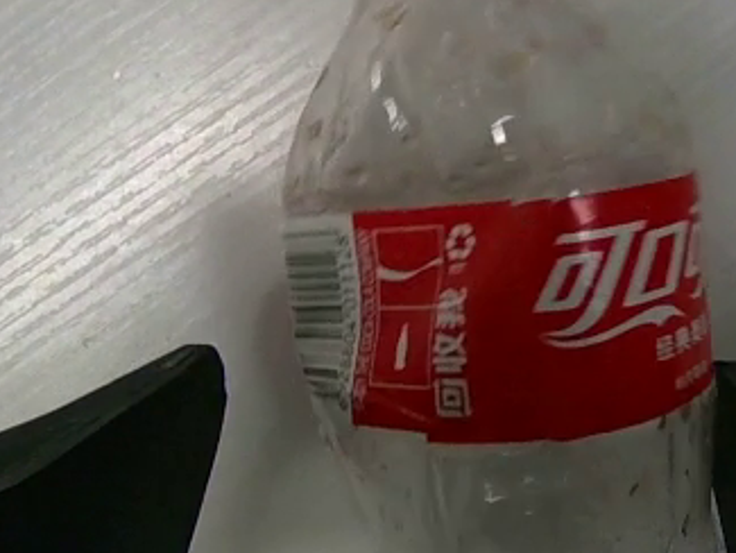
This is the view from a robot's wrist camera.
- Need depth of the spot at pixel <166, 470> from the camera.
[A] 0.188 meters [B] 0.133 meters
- [B]
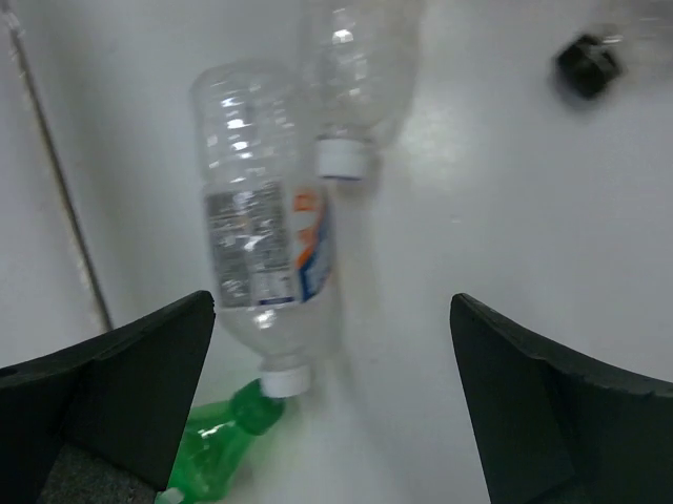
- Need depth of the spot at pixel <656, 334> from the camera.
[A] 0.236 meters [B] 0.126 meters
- [A]
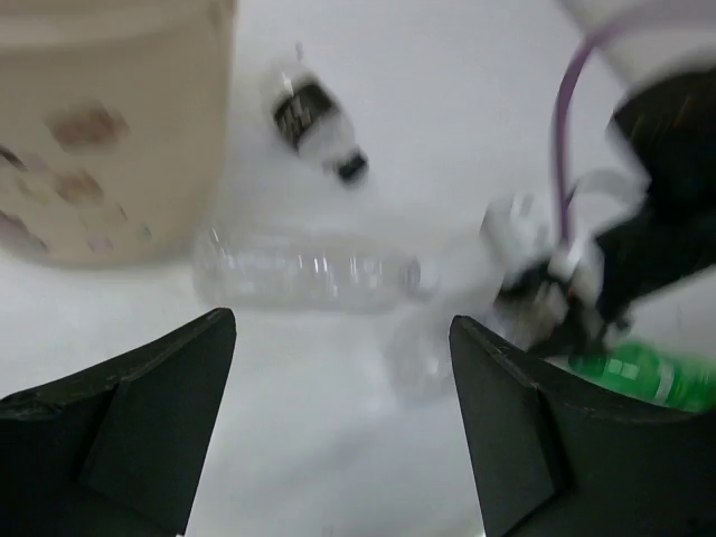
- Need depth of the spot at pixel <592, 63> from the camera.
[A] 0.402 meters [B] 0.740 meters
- [B]
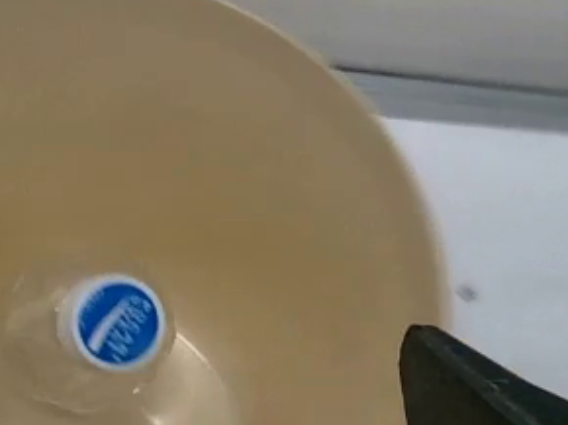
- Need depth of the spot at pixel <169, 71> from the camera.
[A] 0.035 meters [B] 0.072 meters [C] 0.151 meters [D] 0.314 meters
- [D]
